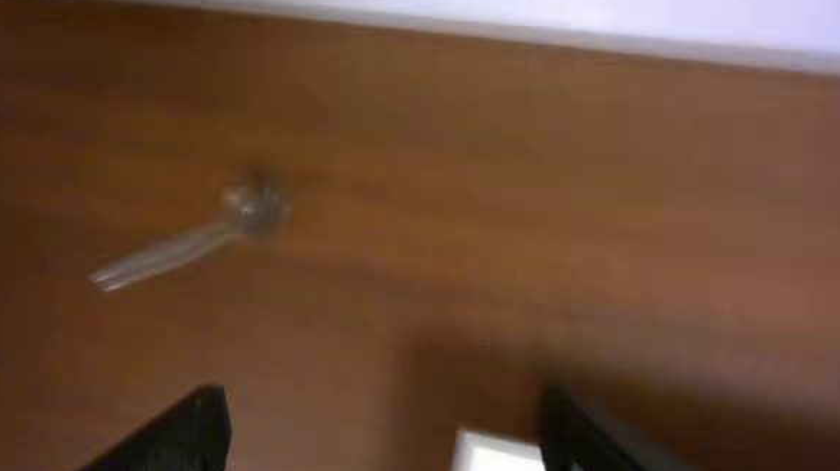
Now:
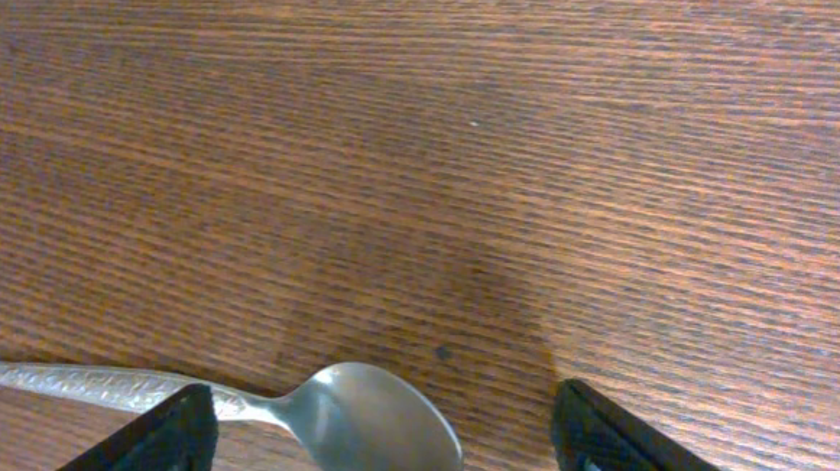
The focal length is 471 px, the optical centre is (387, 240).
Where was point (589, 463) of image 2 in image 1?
on the gripper
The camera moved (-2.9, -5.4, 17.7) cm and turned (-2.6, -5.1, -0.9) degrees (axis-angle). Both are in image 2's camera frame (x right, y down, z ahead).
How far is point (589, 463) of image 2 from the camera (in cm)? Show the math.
Match in image 1: it moves with the camera, so can't triangulate
Depth ≈ 8.1 cm
